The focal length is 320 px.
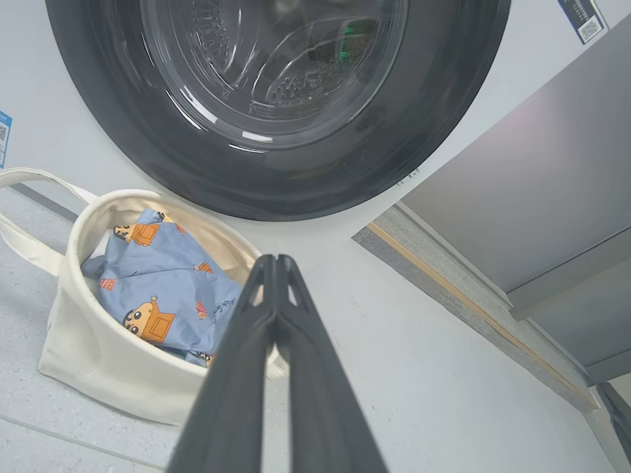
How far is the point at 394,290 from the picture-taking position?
4.293 ft

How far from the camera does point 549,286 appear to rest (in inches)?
68.67

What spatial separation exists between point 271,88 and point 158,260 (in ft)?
0.906

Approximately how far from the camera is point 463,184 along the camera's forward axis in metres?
1.492

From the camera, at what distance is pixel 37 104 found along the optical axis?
421 mm

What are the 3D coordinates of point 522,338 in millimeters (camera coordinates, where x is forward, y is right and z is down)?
(1681, 1018, 506)

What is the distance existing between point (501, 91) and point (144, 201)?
50.3cm

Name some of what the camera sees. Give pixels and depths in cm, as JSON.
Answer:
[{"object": "drum", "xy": [293, 81], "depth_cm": 43.0}]

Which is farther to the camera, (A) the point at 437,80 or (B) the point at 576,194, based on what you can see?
(B) the point at 576,194

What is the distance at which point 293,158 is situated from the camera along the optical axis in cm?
44.5

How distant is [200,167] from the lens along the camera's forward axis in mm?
436

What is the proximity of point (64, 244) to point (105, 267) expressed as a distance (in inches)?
9.82

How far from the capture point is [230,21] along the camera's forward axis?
39.7cm

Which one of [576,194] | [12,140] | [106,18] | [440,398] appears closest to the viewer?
[106,18]

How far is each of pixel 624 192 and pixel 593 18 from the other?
1517mm

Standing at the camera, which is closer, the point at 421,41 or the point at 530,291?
the point at 421,41

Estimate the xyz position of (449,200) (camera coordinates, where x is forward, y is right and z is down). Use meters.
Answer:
(1.551, 0.614, -0.166)

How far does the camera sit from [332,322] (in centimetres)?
92.6
